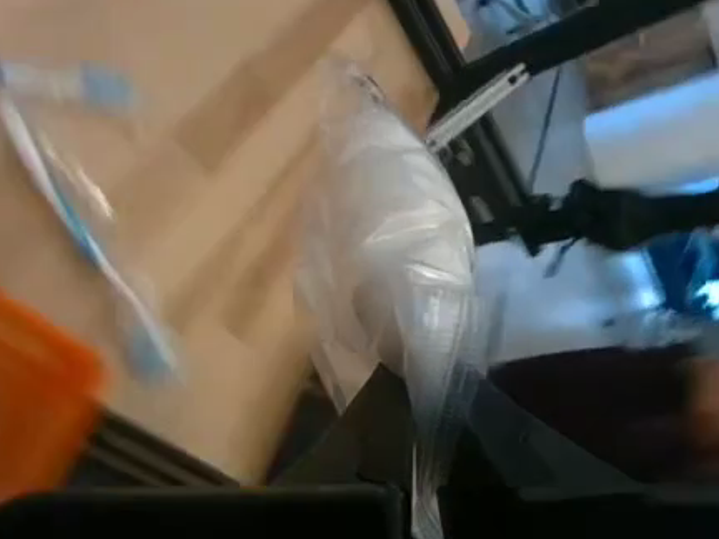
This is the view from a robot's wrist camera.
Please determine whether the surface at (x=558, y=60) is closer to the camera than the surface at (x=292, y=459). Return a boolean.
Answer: false
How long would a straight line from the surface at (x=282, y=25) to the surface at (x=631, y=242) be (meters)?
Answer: ~0.534 metres
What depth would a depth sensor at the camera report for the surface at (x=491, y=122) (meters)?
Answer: ~0.734 metres
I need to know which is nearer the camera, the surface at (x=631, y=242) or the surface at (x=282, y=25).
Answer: the surface at (x=282, y=25)
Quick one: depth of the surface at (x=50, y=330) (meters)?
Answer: ~0.224 metres
